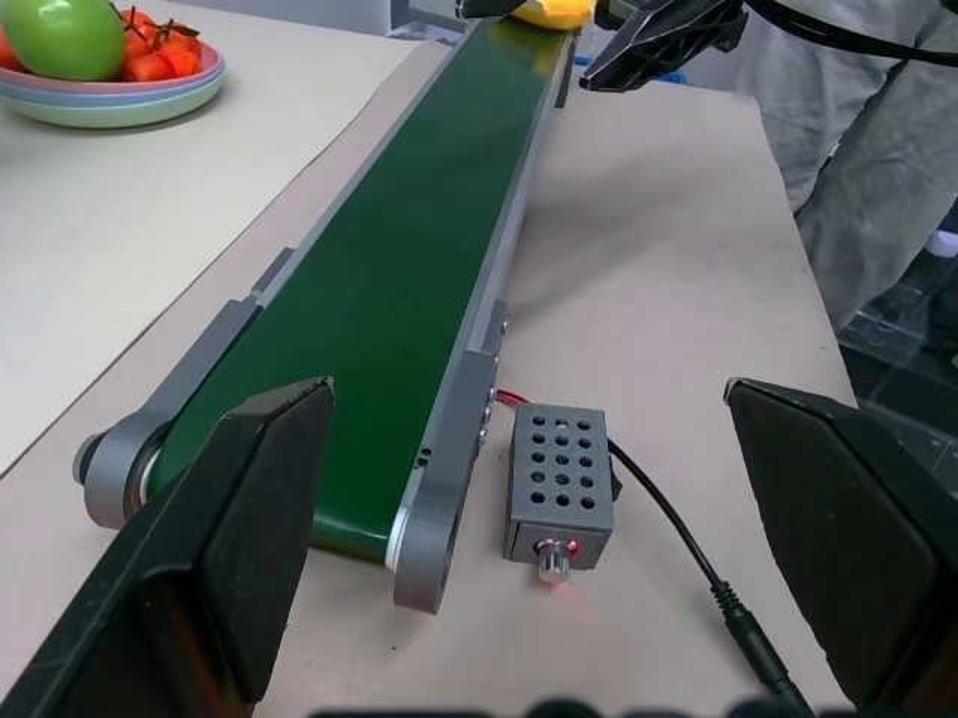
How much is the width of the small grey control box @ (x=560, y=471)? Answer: Somewhere near 3.5 centimeters.
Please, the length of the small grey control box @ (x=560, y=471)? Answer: around 6.5 centimeters
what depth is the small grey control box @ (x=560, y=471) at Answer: 21.3 centimeters or so.
